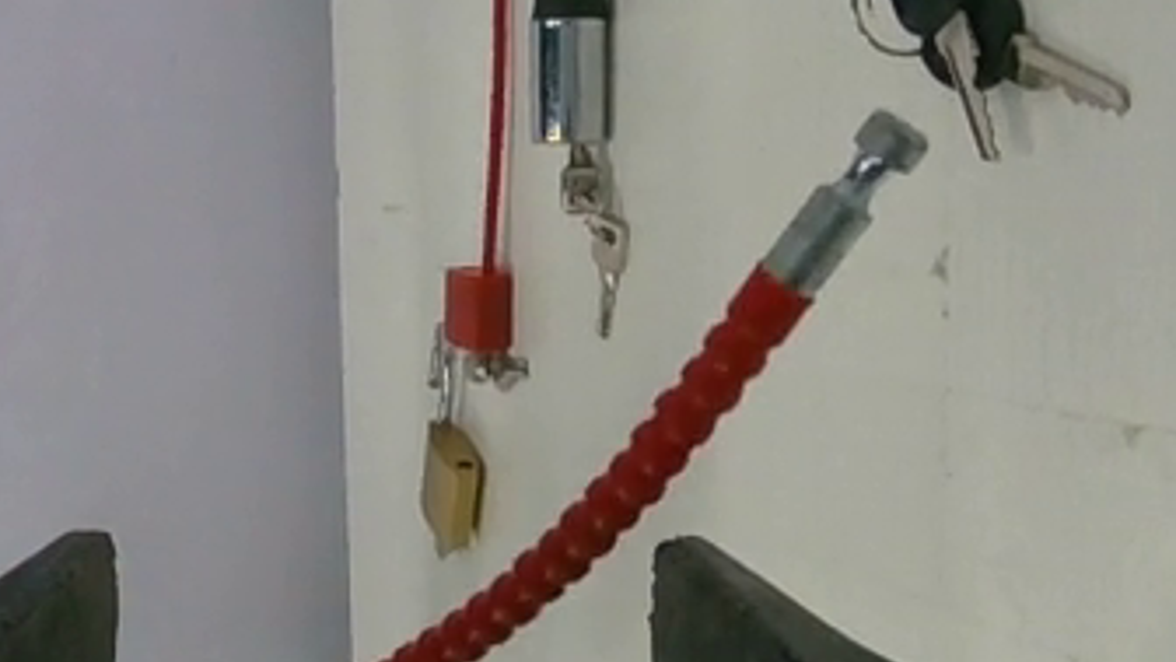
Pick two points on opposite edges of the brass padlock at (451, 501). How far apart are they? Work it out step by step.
True size ≈ 5.5 cm
Edge pixels: (447, 555), (458, 430)
Apparent size = √((458 − 447)² + (555 − 430)²) = 125 px
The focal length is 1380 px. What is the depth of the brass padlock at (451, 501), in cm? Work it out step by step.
Distance from the camera = focal length × true size / apparent size = 1380 × 5.5 / 125 = 60.7 cm
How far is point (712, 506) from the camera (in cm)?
39.7
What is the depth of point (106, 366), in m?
0.87
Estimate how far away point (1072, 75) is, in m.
0.25
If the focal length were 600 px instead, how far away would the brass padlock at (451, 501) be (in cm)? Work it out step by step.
Distance from the camera = focal length × true size / apparent size = 600 × 5.5 / 125 = 26.4 cm
